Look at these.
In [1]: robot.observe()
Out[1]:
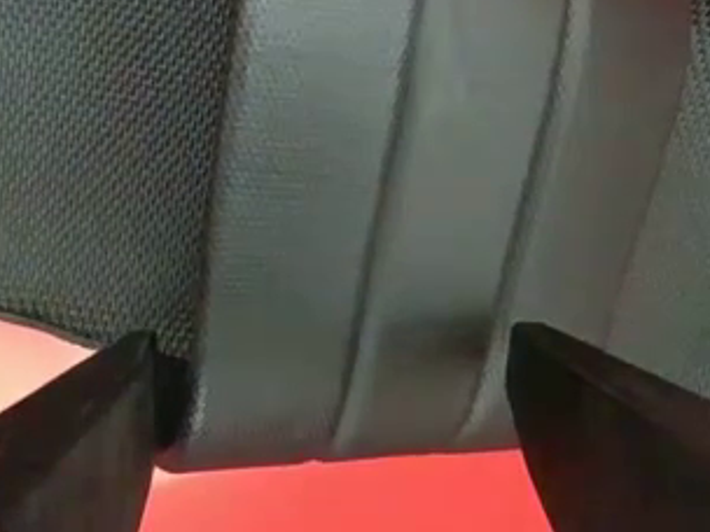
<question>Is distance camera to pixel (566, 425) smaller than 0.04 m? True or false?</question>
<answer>False.</answer>
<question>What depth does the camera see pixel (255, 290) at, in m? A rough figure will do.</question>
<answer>About 0.10 m.</answer>
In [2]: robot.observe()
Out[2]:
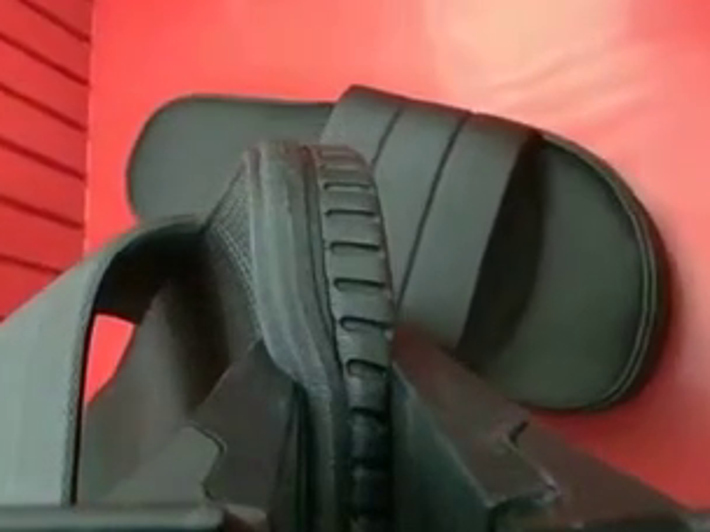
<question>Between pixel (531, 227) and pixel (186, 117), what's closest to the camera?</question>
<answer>Pixel (531, 227).</answer>
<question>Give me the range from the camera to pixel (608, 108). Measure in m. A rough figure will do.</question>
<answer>About 0.31 m.</answer>
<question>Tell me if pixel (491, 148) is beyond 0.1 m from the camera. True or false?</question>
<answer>True.</answer>
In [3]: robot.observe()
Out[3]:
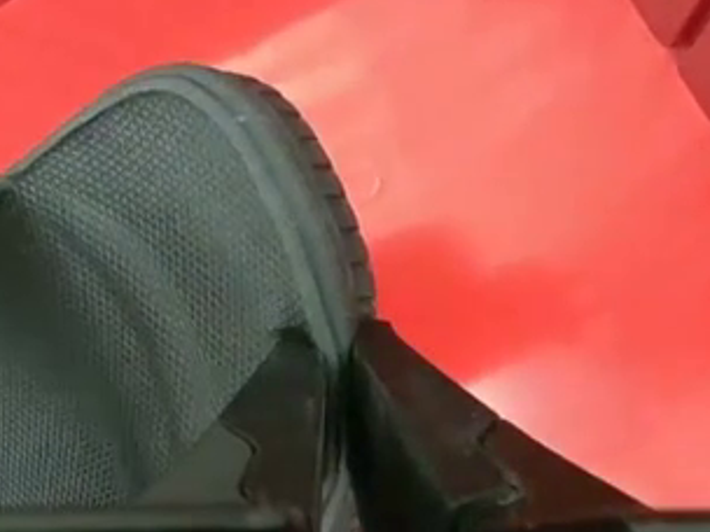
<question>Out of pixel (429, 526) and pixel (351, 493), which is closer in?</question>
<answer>Pixel (429, 526).</answer>
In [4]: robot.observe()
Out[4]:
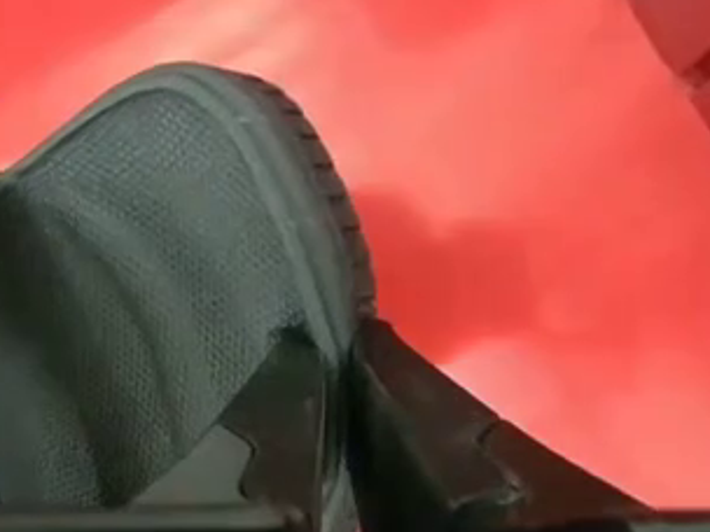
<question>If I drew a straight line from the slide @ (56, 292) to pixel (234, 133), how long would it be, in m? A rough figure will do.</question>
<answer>About 0.05 m.</answer>
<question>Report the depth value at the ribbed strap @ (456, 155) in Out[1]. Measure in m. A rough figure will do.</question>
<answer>About 0.10 m.</answer>
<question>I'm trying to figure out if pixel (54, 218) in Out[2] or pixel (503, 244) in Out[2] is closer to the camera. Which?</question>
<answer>Pixel (503, 244) in Out[2].</answer>
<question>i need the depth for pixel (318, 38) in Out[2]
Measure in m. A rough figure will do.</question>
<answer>About 0.39 m.</answer>
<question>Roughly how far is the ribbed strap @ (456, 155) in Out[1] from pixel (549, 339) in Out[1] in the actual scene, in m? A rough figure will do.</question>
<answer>About 0.03 m.</answer>
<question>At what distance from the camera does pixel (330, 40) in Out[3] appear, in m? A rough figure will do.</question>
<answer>About 0.29 m.</answer>
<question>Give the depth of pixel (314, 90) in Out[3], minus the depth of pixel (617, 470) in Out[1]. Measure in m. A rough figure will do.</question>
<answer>0.21 m.</answer>
